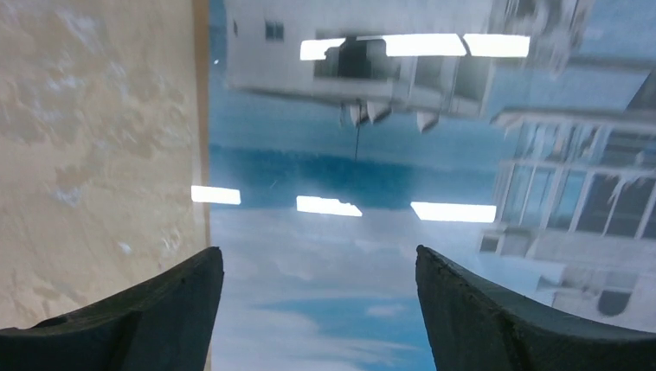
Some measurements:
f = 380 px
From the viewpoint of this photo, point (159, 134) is 22 centimeters away.
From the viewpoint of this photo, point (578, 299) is 22 centimeters away.
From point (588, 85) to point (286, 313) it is 21 centimeters.
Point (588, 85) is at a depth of 19 centimeters.
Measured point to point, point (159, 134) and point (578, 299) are 27 centimeters apart.
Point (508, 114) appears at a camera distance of 20 centimeters.
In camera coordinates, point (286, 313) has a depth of 24 centimeters.
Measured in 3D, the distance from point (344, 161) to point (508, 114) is 9 centimeters.
